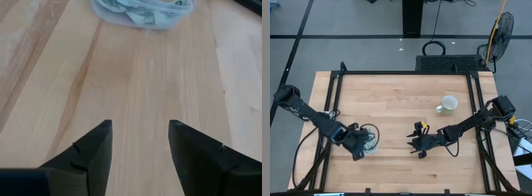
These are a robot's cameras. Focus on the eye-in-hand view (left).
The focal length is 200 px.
1. Distance of the bin at (137, 2) from the gripper fingertips?
~0.189 metres
